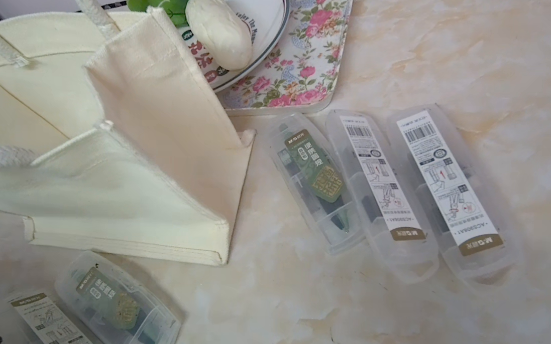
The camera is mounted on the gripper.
From the lens, the spot at x=109, y=298 is about 267 mm away.
The spot at x=55, y=40 and the spot at x=476, y=161 sit about 333 mm from each other.
The estimated depth of the spot at x=55, y=40 from the camera is 277 mm.
Comparing the spot at x=489, y=192 with the spot at x=6, y=328, the object at greater depth is the spot at x=6, y=328.
The depth of the spot at x=106, y=132 is 173 mm.
